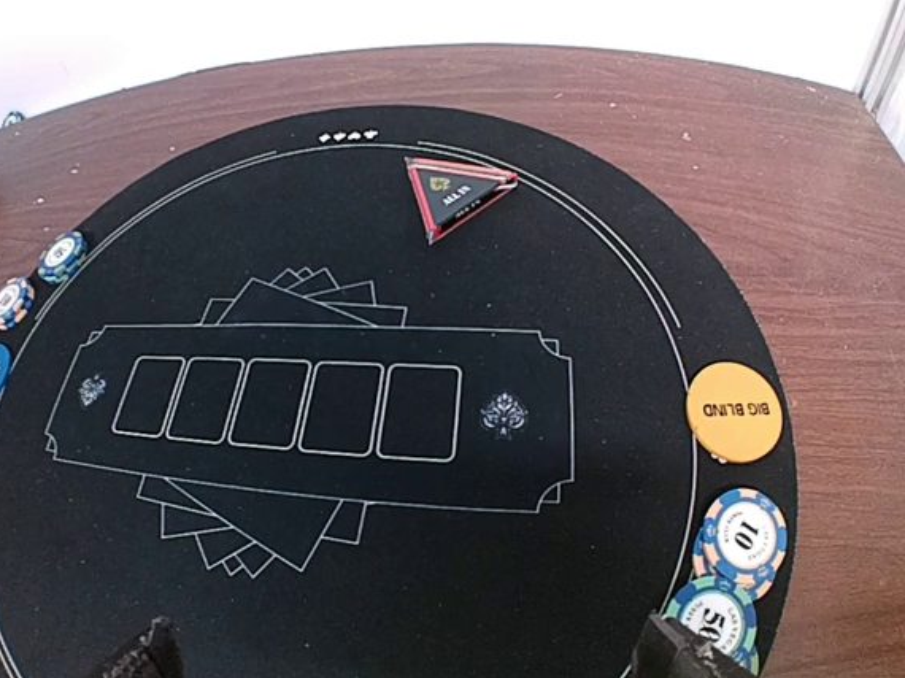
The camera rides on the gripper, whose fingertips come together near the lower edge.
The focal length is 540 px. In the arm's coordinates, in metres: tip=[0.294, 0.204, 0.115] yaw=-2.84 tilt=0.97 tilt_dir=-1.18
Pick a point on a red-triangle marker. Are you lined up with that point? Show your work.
Red-triangle marker: pixel (451, 191)
Spot straight below the gripper: (452, 666)
Offset right in the image ≈ 0.014 m
Offset up in the image ≈ 0.238 m
Image right, in the arm's axes = (cos(yaw), sin(yaw)) = (cos(-2.84), sin(-2.84)) = (-0.955, -0.297)
Image up, in the arm's axes = (-sin(yaw), cos(yaw)) = (0.297, -0.955)
Move = offset right × image right + offset up × image up = 0.014 × (-0.955, -0.297) + 0.238 × (0.297, -0.955) = (0.057, -0.231) m
New position = tip + move = (0.294, 0.204) + (0.057, -0.231) = (0.351, -0.027) m
Distance to move = √(0.057² + (-0.231)²) = 0.238 m
Lined up (within 0.02 m)? 0.238 ≥ 0.02, so no
